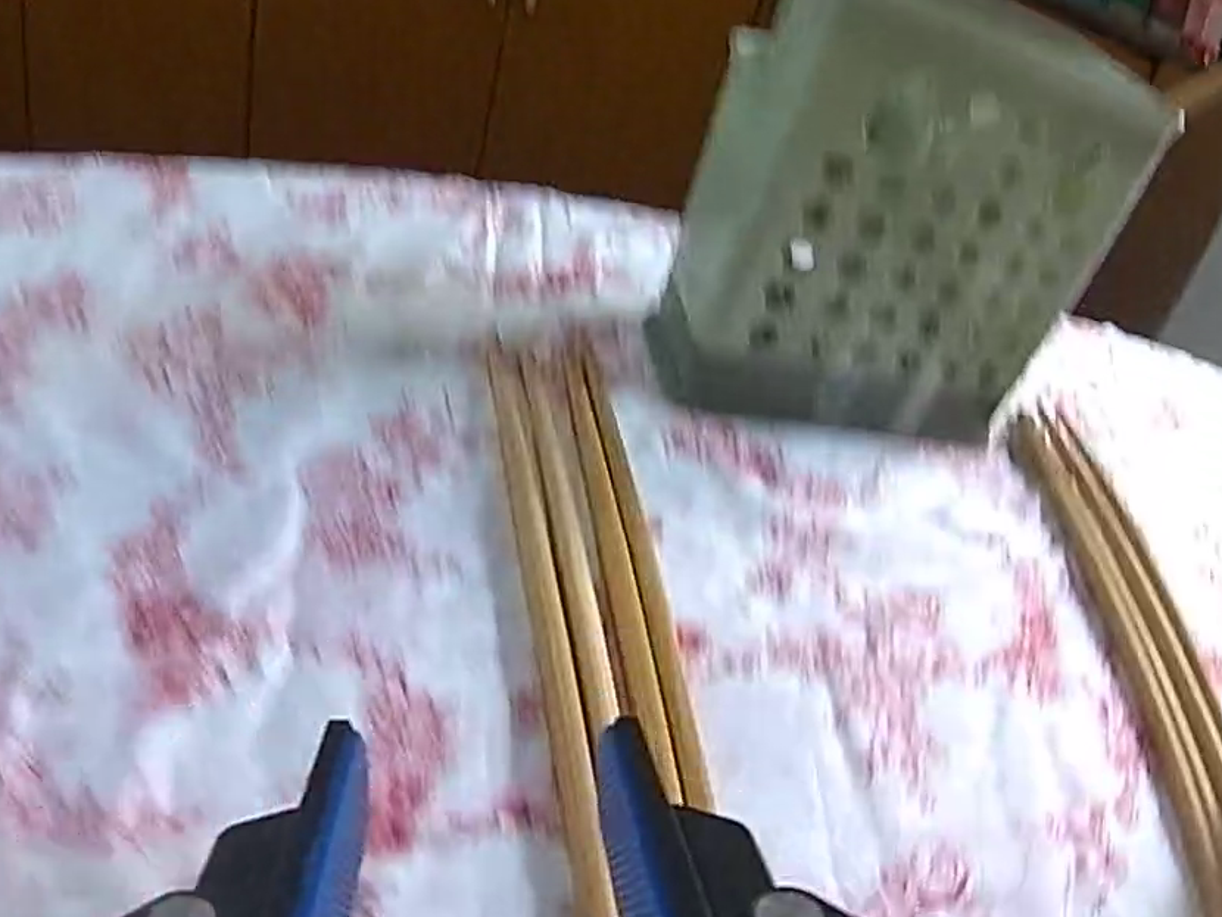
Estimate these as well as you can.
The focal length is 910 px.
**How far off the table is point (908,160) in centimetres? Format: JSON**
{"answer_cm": 9.7}

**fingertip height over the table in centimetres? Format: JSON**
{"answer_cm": 4.3}

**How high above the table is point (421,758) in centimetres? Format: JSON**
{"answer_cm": 0.0}

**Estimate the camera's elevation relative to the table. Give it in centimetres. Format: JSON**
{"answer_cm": 15.9}

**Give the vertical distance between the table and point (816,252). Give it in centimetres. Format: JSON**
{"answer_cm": 6.2}

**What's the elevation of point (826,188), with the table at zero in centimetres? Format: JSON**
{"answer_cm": 8.2}

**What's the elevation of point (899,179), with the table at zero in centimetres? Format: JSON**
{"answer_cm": 9.1}

